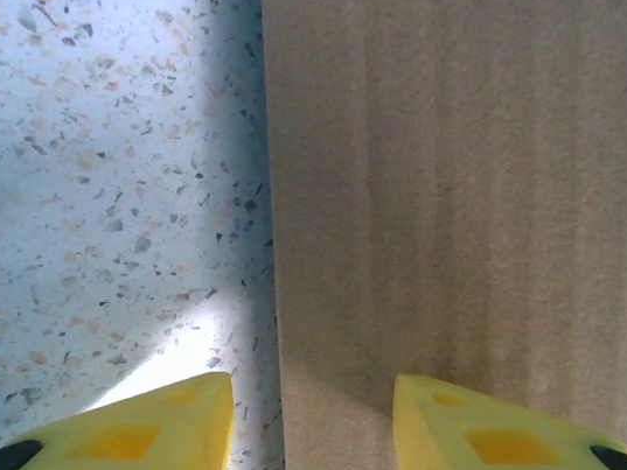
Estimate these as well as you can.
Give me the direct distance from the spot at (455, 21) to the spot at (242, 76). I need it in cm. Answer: 5.1 cm
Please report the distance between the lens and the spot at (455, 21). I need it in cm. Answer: 9.3 cm
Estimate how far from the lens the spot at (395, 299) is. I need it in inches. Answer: 4.0 in
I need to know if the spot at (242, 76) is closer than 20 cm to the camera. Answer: Yes
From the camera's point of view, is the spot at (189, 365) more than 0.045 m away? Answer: Yes
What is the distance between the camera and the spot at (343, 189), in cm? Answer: 9.8 cm
